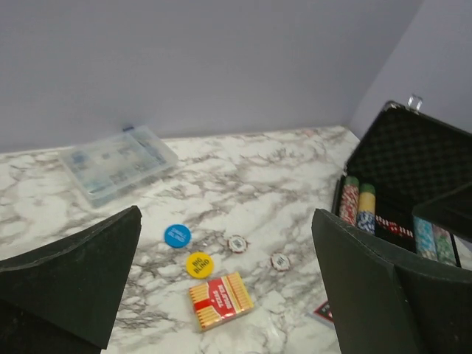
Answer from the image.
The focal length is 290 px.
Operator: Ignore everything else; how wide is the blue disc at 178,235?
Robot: 48 millimeters.
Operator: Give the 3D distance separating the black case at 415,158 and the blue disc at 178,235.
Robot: 569 millimeters.
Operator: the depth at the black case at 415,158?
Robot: 675 millimeters.
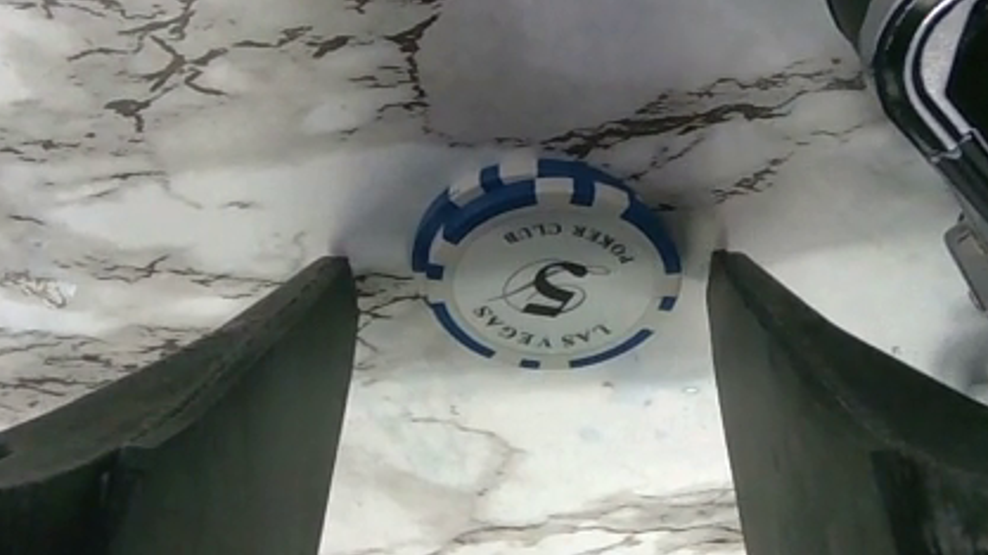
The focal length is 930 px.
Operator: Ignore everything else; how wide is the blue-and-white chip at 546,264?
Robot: 40 millimeters.
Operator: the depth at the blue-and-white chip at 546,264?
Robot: 146 millimeters.
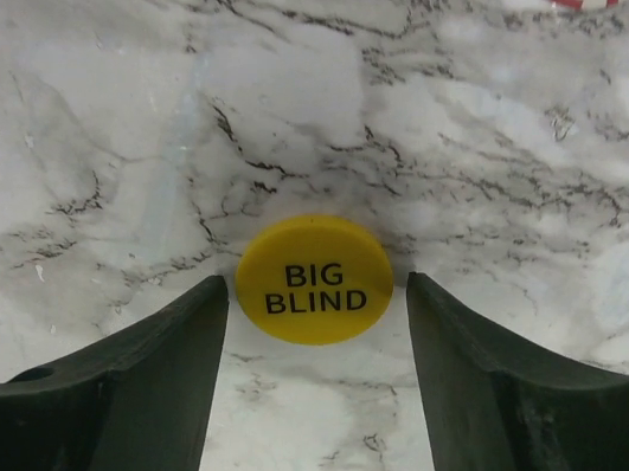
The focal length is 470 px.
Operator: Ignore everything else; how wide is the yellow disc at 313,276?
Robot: 48 millimeters.
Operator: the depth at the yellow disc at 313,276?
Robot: 142 millimeters.
